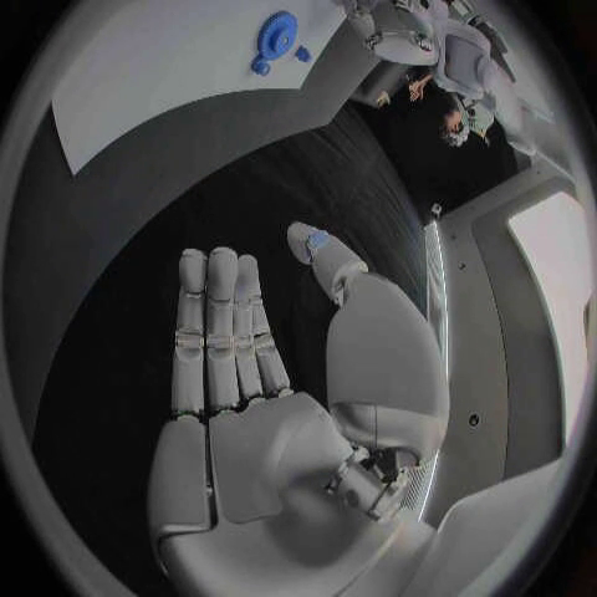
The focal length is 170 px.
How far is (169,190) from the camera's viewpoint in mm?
204

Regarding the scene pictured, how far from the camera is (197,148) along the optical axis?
0.633 feet

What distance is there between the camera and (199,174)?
0.811 ft

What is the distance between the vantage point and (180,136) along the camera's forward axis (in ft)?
0.49

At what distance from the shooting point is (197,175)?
9.56 inches

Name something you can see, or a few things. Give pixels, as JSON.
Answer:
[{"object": "gear", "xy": [275, 26]}]

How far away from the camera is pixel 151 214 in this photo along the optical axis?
0.644 ft

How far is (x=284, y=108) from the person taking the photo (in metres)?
0.29

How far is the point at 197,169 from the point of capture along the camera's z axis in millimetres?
231
